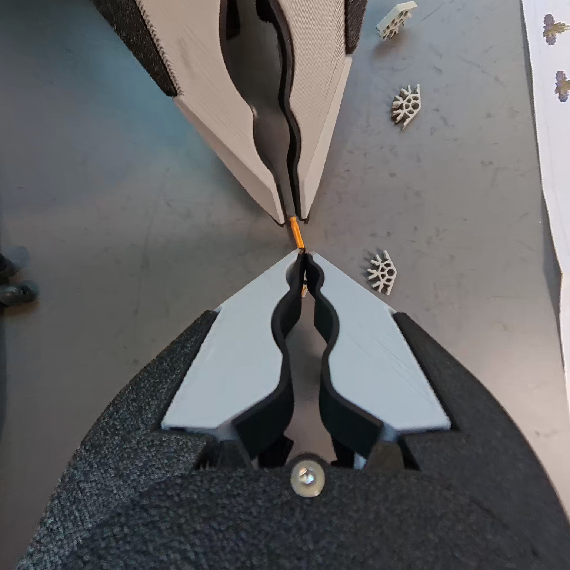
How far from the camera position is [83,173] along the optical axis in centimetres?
17.5

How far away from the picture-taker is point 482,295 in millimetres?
145

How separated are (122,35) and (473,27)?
6.80 inches

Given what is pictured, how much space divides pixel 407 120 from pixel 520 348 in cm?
13.0

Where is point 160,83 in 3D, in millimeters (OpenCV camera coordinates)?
(-39, -65, 101)

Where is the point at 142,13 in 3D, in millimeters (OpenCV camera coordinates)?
(-40, -78, 90)

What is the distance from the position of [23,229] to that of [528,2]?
299 mm

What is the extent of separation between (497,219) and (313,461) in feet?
0.51

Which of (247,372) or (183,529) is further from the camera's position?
(247,372)

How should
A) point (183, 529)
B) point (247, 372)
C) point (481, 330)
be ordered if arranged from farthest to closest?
point (481, 330) → point (247, 372) → point (183, 529)

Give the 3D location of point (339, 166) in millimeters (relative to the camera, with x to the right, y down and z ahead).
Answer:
(30, -63, 158)

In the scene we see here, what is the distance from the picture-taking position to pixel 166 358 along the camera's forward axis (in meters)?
0.08

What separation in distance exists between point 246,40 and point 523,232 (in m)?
0.18

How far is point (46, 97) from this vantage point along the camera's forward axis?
0.590 ft

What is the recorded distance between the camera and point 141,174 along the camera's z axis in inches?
6.74

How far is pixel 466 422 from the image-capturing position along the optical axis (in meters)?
0.06

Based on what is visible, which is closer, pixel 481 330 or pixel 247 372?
pixel 247 372

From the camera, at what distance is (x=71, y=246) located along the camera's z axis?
0.17 metres

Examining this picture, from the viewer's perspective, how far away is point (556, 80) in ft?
0.48

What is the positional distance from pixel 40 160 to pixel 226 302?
0.513ft

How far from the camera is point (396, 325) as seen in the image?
89 millimetres

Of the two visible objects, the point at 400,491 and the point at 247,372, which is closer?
the point at 400,491

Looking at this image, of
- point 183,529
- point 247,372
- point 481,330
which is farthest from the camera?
point 481,330
